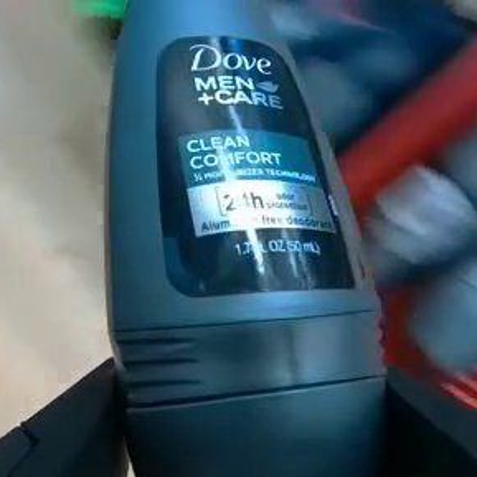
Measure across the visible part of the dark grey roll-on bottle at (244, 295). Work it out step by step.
Physical span ≈ 4.2 cm
Edges: (110, 301), (372, 291)
Span in the image = √((372 - 110)² + (301 - 291)²) = 262 px
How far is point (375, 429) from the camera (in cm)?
8.3
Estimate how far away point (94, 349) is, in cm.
26.7
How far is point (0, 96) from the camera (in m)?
0.279
